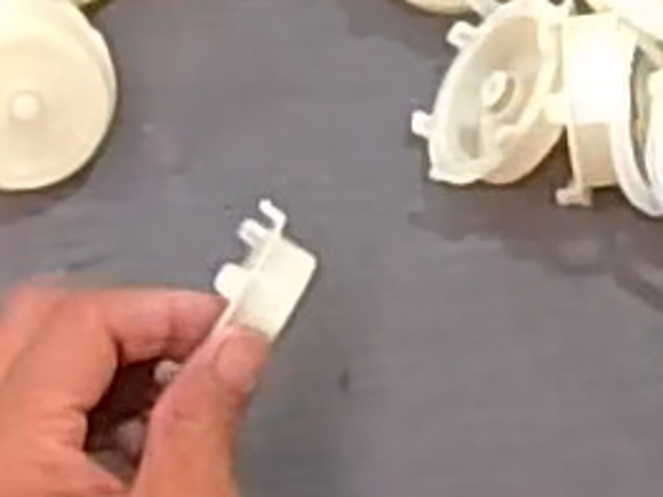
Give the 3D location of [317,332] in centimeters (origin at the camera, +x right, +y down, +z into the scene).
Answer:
(-0.4, 2.5, 48.7)

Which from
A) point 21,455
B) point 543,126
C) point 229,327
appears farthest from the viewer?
point 543,126

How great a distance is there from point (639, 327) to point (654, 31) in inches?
3.41

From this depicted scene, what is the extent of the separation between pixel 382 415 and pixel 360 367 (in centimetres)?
1.6

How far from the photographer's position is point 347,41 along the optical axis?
0.53 m

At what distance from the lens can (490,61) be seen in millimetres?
505

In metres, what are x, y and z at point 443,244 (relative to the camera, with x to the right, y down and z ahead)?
(0.034, -0.001, 0.493)

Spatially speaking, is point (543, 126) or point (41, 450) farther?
point (543, 126)

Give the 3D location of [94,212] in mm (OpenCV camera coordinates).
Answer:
(-73, -11, 513)

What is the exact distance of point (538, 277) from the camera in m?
0.49

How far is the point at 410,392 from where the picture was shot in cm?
47.5

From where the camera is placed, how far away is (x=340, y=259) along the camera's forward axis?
492 millimetres

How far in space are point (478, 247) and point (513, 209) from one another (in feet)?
0.06

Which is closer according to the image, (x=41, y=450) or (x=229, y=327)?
(x=41, y=450)

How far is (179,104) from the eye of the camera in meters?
0.53

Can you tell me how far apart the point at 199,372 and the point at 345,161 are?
0.13 metres

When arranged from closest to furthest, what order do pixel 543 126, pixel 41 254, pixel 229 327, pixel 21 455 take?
pixel 21 455
pixel 229 327
pixel 543 126
pixel 41 254

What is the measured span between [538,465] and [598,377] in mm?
32

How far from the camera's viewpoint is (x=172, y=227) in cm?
50.6

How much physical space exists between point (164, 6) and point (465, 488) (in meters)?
0.19

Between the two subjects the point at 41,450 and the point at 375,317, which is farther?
the point at 375,317

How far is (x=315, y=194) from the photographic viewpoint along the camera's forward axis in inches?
20.11

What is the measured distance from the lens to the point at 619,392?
472 mm
